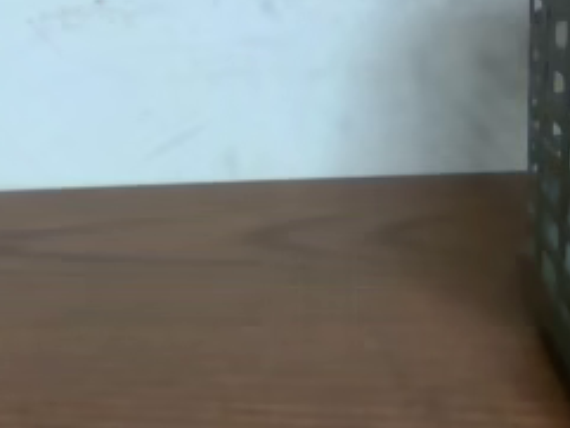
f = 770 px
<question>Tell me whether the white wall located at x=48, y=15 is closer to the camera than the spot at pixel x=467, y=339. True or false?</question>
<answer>false</answer>
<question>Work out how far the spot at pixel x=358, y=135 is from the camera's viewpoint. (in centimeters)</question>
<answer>62 centimeters</answer>
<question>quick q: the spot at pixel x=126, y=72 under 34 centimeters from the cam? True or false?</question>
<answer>false</answer>
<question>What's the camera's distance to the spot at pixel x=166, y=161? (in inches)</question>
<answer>25 inches</answer>
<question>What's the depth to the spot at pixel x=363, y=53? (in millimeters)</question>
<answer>595 millimeters</answer>
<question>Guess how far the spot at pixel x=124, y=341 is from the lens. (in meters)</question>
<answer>0.43 meters</answer>
